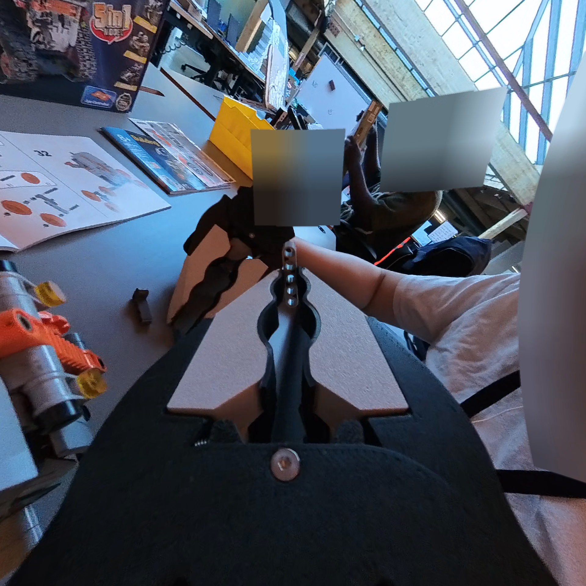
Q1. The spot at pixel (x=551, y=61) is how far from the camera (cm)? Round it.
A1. I'd say 482 centimetres.

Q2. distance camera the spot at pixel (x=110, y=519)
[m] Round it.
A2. It's about 0.04 metres away.

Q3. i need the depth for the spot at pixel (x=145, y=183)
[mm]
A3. Close to 335 millimetres.

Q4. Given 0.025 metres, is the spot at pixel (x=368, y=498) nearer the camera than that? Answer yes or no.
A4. No.

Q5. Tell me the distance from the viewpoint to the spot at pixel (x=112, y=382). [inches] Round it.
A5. Its depth is about 7 inches.

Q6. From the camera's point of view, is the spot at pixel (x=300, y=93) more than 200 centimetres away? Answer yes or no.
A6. Yes.

